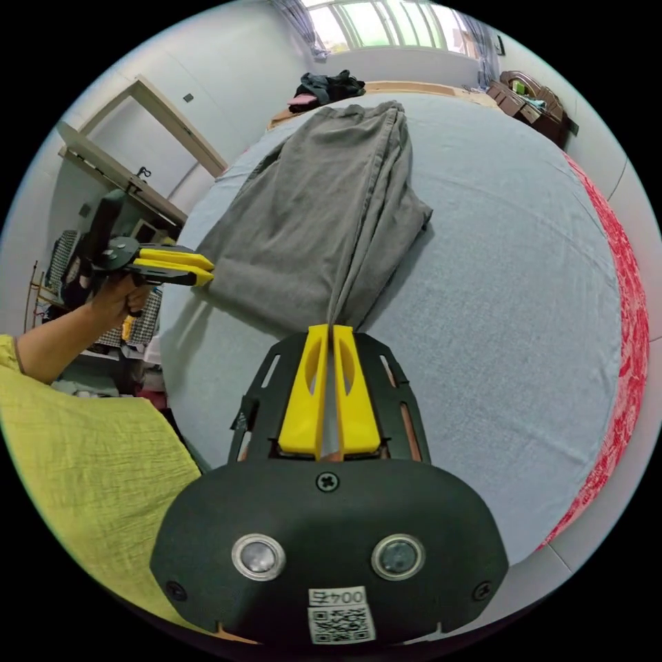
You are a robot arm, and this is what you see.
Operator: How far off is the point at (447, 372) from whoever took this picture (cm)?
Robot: About 23.7 cm.
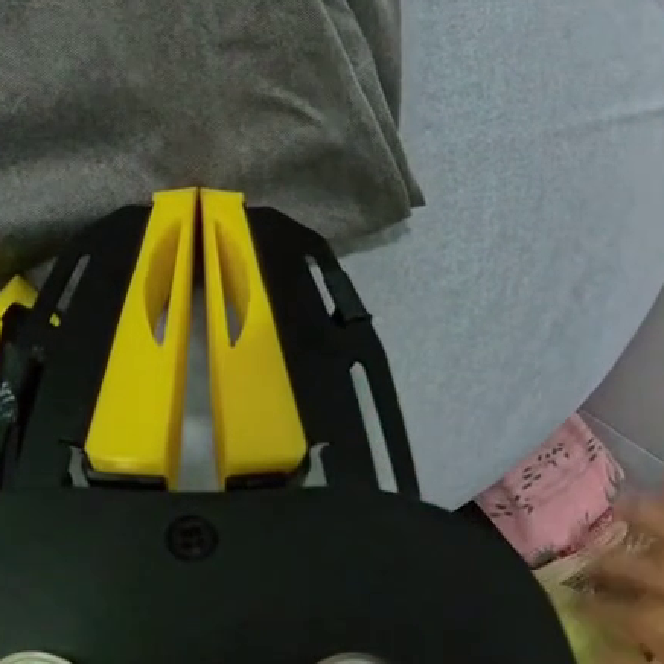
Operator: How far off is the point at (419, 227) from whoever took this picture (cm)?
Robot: About 33.1 cm.
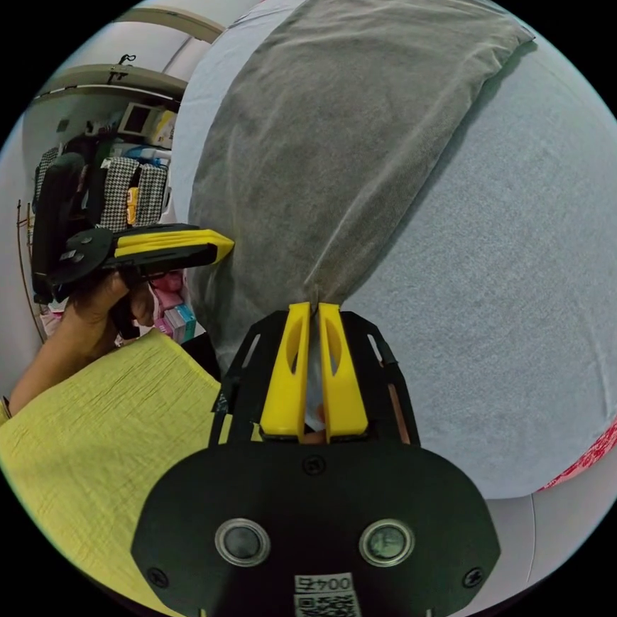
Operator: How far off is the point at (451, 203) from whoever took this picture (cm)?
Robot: About 16.2 cm.
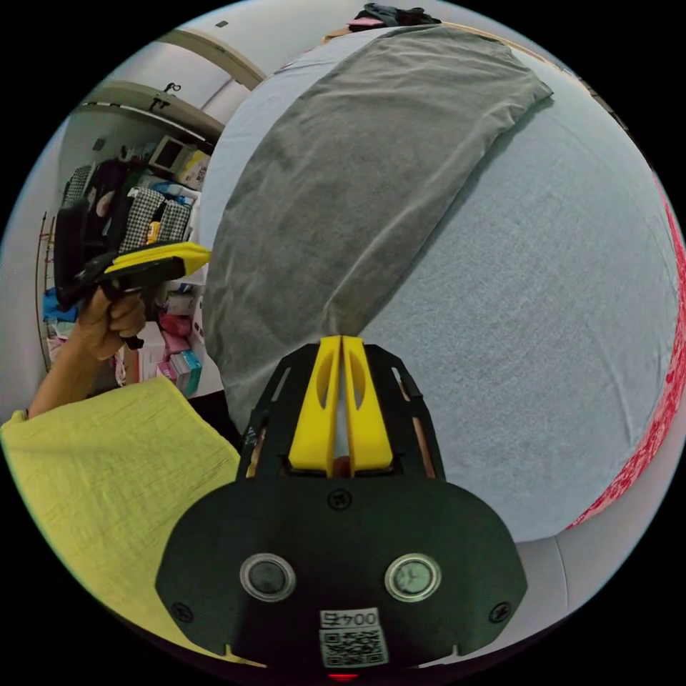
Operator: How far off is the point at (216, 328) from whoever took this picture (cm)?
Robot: About 35.2 cm.
